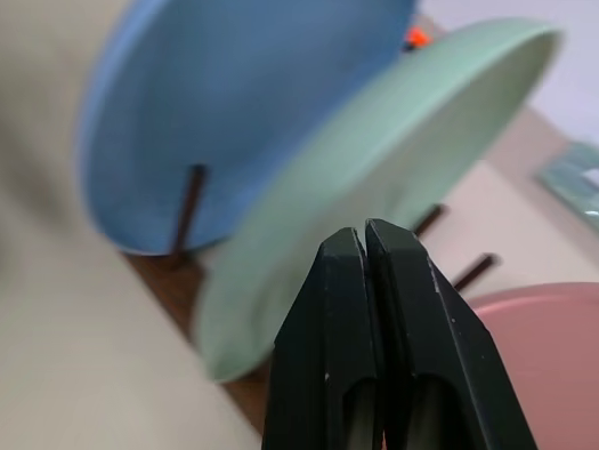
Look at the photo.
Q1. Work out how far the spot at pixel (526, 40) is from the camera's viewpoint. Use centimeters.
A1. 12.6 centimeters

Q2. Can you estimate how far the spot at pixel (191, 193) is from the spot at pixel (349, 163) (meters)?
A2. 0.132 meters

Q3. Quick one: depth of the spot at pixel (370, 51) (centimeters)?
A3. 25.4 centimeters

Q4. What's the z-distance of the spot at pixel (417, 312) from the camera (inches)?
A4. 2.5 inches

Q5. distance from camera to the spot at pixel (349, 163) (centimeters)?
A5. 10.6 centimeters

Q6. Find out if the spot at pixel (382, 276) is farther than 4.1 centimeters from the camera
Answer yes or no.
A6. yes

